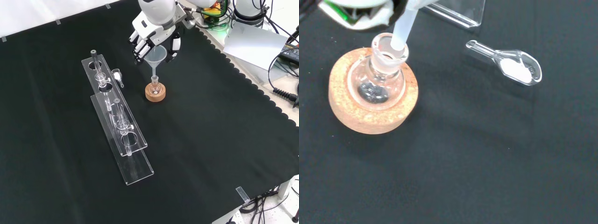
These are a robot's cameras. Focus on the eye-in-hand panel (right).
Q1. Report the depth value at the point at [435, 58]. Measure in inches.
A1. Close to 13.2 in.

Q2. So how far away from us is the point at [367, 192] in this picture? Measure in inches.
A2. It's about 10.0 in away.

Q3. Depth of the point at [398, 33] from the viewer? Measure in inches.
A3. Looks like 7.3 in.

